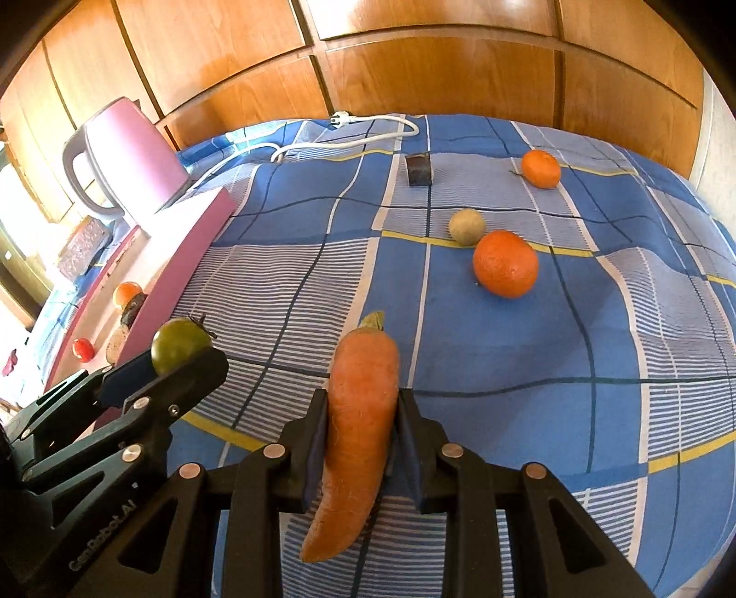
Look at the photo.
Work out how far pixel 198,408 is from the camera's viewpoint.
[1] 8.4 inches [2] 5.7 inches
2
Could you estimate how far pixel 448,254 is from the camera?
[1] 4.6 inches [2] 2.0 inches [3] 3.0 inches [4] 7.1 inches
4
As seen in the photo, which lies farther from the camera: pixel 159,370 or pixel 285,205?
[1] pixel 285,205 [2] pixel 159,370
1
